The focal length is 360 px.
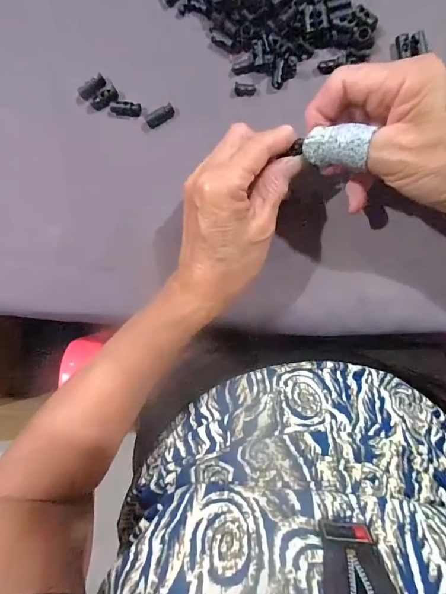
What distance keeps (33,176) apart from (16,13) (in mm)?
214

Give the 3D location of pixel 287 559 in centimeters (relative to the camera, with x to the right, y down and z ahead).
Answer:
(3.2, 13.3, 18.3)

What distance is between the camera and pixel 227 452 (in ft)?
0.90

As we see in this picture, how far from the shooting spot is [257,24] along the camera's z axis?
0.906 ft

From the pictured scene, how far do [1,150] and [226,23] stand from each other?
353 millimetres

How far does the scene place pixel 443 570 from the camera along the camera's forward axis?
18.2 centimetres

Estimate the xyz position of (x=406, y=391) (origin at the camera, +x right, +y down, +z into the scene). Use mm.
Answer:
(153, 79, 304)

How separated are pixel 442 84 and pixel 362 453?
228 mm

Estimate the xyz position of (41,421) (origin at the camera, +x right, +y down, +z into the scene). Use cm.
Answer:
(-13.4, 9.1, 26.7)

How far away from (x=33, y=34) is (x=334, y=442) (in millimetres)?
628

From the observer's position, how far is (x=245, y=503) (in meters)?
0.21

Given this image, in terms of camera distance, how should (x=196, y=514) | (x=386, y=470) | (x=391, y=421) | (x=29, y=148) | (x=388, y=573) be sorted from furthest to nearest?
(x=29, y=148)
(x=391, y=421)
(x=386, y=470)
(x=196, y=514)
(x=388, y=573)

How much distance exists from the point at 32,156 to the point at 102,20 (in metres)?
0.25

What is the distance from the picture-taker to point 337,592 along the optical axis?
0.17 metres

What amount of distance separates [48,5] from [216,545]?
0.68 m

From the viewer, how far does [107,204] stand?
1.972ft

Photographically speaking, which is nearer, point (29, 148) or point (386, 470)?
point (386, 470)

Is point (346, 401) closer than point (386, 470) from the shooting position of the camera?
No

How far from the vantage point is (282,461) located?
246 mm

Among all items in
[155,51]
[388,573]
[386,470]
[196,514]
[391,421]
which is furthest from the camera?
[155,51]

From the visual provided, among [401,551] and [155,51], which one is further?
[155,51]

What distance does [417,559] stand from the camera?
188mm

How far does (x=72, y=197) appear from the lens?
0.56 m
